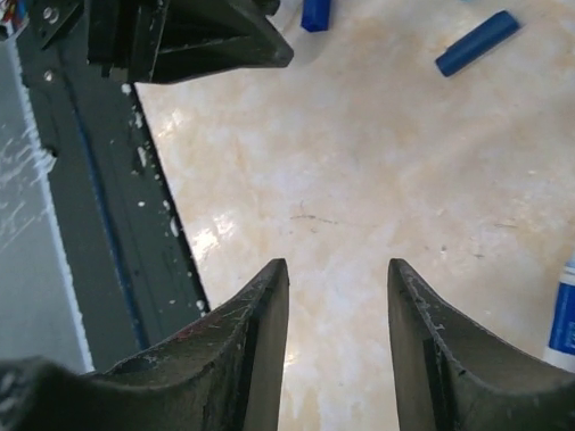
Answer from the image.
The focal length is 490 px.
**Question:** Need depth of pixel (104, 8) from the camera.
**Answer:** 19.5 cm.

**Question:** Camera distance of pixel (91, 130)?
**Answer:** 41.9 cm.

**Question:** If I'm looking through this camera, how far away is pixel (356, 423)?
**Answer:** 25.9 cm.

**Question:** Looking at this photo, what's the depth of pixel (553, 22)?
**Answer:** 21.1 cm.

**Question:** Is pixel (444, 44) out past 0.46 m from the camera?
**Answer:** No.

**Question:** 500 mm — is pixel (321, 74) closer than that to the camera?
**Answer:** Yes.

